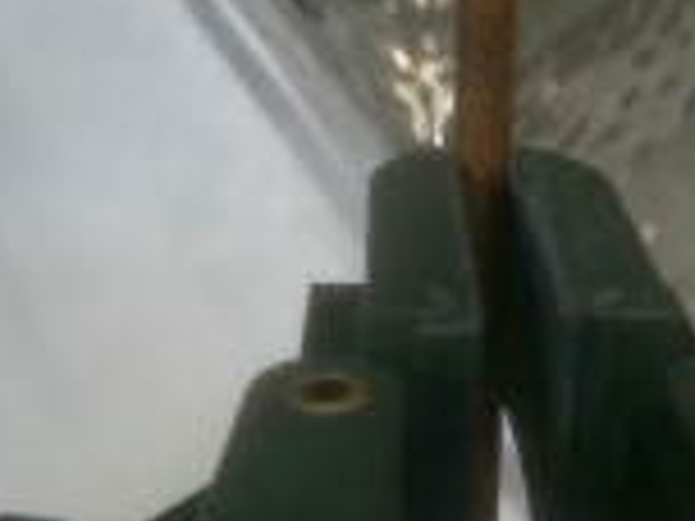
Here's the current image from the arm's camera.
Input: The surface at (x=395, y=244) from the surface at (x=614, y=335), distance? Reply in plain English.
Output: Best guess: 0.020 m.
Input: Does the camera see the surface at (x=395, y=244) at a greater distance than the surface at (x=212, y=308)?
Output: No.
Input: Which object, the surface at (x=573, y=43) or the surface at (x=614, y=335), has more distance to the camera? Reply in plain English.
Output: The surface at (x=573, y=43) lies farther out.
